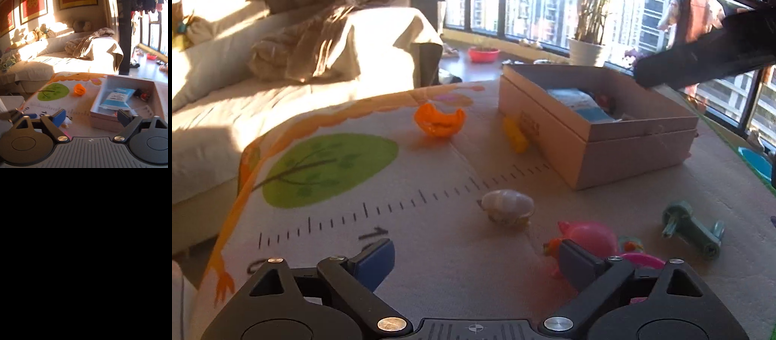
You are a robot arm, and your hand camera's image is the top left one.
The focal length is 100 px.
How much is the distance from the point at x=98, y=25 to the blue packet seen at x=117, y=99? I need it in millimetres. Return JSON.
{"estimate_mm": 1472}
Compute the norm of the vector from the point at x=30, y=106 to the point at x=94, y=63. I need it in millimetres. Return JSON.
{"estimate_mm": 752}
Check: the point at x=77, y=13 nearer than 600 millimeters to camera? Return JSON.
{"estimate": false}
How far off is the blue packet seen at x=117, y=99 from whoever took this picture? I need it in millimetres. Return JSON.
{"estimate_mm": 281}
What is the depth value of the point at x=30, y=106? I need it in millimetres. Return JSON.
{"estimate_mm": 359}
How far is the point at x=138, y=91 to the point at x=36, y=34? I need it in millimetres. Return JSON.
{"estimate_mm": 1937}
